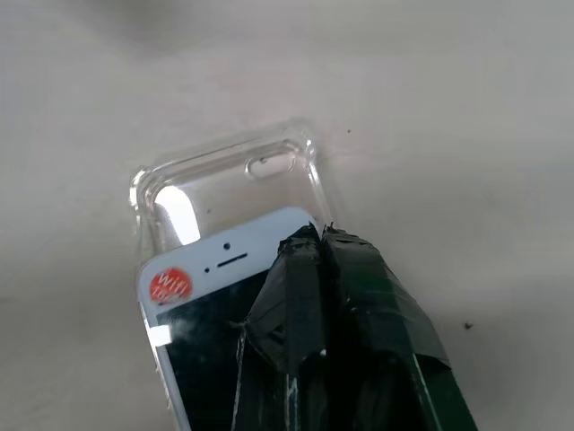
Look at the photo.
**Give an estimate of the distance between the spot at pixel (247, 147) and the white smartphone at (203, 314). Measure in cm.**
5.3 cm

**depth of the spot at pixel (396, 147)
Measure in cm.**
11.5 cm

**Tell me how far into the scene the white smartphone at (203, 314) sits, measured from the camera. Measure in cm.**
9.4 cm

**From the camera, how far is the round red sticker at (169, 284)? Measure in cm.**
9.6 cm

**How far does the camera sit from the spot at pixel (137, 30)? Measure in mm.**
120 mm

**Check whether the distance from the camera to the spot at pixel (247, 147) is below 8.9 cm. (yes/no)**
no

